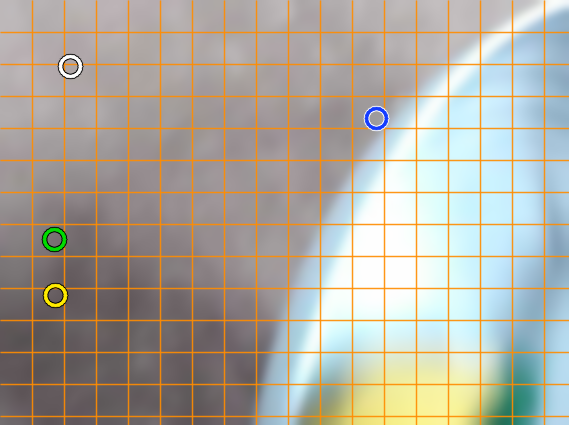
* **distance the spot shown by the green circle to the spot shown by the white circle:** 0.07 m
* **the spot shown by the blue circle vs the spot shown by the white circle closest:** the spot shown by the white circle
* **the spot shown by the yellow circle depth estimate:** 0.26 m
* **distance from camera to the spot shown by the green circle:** 0.27 m
